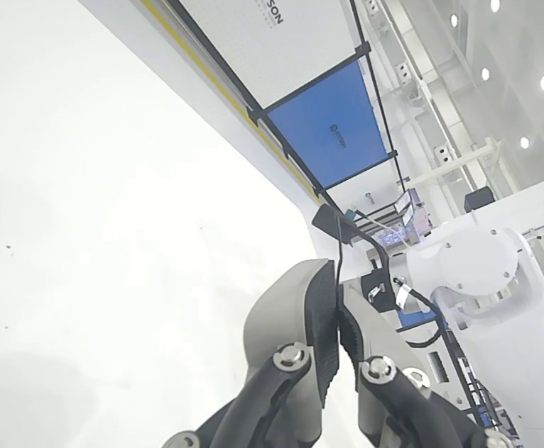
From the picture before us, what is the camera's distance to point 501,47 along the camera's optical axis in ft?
12.602

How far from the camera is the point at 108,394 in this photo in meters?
0.218

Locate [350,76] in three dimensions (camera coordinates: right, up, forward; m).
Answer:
(0.576, 1.034, 2.439)

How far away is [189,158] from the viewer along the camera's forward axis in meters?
0.466

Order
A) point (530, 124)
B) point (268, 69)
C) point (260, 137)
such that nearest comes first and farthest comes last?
point (268, 69) < point (260, 137) < point (530, 124)

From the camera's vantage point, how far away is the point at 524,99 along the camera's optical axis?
141.86 inches

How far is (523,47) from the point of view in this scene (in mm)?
3522

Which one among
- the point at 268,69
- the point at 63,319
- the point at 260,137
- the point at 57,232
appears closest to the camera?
the point at 63,319

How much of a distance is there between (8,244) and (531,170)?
4930 mm

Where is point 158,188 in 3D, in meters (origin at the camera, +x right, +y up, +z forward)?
(-0.116, 0.033, 0.377)

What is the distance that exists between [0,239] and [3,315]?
4.7 centimetres

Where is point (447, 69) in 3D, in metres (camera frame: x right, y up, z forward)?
(2.563, 2.261, 4.742)

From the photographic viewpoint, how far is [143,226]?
0.330 metres

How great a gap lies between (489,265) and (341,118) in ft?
8.476

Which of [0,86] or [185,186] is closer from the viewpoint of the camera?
[0,86]

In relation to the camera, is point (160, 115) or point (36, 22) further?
point (160, 115)

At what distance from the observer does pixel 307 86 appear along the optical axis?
2518mm

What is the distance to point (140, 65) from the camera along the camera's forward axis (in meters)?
0.462

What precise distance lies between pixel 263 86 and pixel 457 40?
12.038 ft

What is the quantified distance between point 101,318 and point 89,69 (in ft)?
0.828

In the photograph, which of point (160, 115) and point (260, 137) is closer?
point (160, 115)

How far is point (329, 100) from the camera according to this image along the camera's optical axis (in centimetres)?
257.6

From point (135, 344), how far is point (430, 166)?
15.497 feet
